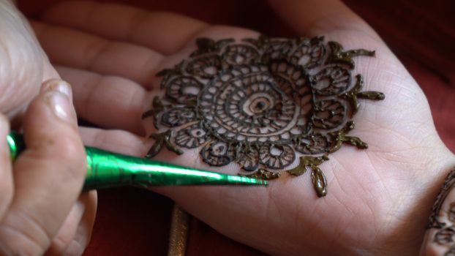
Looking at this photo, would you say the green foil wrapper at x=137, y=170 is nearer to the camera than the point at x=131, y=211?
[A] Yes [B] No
[A]

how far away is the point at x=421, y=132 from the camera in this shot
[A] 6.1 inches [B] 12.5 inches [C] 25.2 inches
[B]

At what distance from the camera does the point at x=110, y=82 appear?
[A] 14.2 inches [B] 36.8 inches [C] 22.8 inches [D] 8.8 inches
[A]

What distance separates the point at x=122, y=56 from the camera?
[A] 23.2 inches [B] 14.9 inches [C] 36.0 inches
[B]

